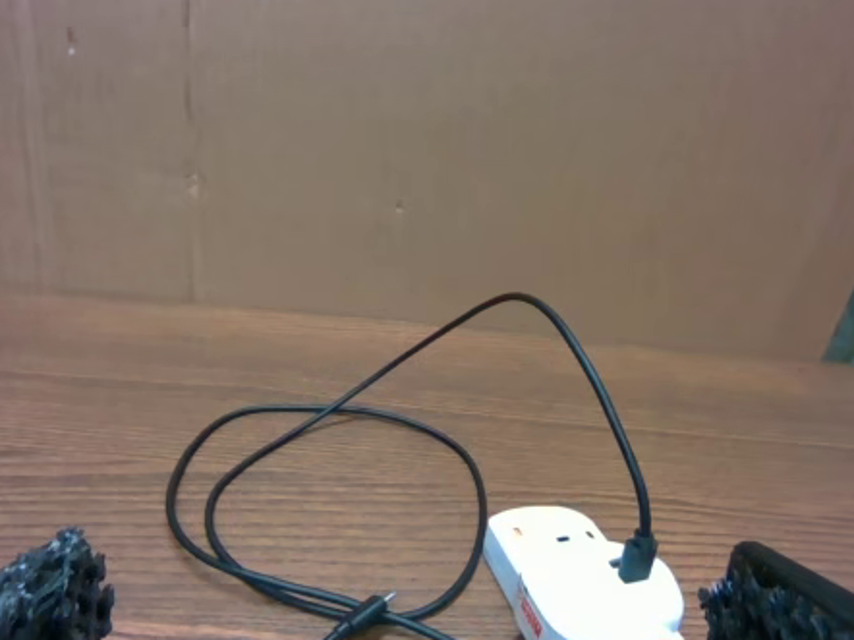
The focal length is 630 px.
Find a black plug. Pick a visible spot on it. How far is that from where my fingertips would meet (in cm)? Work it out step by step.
Where the fingertips would meet: at (420, 571), depth ≈ 9.5 cm
Black plug: at (640, 546), depth ≈ 26.6 cm
Forward = object depth - fingertip depth = 26.6 - 9.5 = 17.1 cm
Right of the fingertips ≈ 9.3 cm
Down from the fingertips ≈ 5.3 cm
Distance = sqrt(forward^2 + right^2 + down^2) = sqrt(17.1^2 + 9.3^2 + 5.3^2) = 20.2 cm
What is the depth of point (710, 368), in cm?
61.3
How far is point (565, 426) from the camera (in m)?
0.483
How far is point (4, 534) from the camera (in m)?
0.326
